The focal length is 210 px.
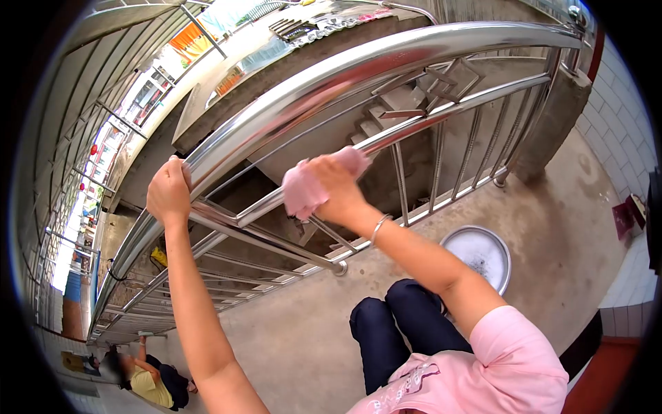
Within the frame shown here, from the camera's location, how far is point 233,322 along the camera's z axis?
3.905 ft

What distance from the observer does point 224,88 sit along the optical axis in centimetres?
534.0

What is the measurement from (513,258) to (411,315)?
29.59 inches

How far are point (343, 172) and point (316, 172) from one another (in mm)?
47

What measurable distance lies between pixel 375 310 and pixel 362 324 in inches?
2.21

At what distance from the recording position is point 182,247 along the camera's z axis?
0.744 ft

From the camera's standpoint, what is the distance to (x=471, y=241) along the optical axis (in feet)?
2.736

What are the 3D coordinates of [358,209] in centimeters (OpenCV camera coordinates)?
(3.2, -1.8, 36.2)

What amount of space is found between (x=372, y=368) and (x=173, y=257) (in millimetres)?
556

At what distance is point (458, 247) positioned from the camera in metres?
0.865

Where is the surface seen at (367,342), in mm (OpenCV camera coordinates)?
(74, 332, 507)

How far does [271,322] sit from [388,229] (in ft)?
3.520

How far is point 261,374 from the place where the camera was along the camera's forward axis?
0.994m

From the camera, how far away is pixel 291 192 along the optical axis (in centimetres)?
36.8

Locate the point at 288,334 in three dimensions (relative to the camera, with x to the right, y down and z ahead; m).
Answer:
(-0.282, 0.631, 1.025)

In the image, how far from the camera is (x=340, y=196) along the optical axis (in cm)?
36.2

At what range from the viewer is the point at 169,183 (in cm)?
22.2
